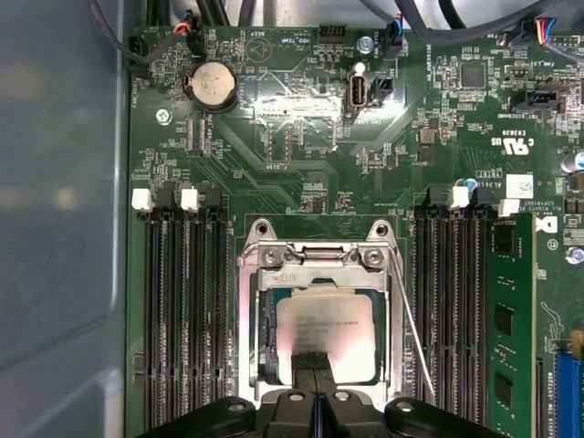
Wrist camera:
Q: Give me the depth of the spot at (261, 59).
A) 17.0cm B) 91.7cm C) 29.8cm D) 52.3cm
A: A)
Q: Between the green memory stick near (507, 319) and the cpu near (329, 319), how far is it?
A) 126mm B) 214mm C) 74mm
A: C)
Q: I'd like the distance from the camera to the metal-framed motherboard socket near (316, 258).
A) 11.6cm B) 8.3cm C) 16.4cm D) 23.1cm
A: C)
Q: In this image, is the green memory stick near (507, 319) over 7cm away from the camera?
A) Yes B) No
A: A)
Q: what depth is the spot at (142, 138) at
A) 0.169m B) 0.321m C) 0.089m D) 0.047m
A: A)
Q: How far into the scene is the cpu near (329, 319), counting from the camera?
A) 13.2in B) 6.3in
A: B)
